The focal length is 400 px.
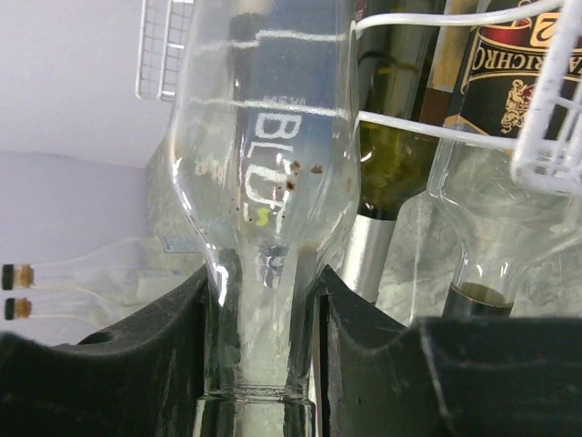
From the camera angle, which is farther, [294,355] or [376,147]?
[376,147]

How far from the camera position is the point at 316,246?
112mm

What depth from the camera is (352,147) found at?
11.9 centimetres

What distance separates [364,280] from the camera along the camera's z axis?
0.844 feet

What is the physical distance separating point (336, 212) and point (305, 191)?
0.012 m

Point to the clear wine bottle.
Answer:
[261, 137]

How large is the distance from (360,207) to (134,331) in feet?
0.630

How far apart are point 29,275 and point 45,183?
0.484 meters

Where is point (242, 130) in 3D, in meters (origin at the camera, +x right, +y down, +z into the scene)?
(-0.013, -0.024, 0.105)

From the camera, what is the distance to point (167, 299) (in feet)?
0.324

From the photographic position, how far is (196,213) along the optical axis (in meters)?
0.107

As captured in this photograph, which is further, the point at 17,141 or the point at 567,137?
the point at 17,141

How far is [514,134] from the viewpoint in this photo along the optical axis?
0.150m

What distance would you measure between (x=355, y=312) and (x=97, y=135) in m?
0.826

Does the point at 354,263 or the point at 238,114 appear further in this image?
the point at 354,263

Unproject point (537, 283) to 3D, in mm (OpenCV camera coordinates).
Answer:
(134, 35, 214)

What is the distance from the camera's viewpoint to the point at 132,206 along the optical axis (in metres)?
0.908

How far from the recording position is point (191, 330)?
0.087m
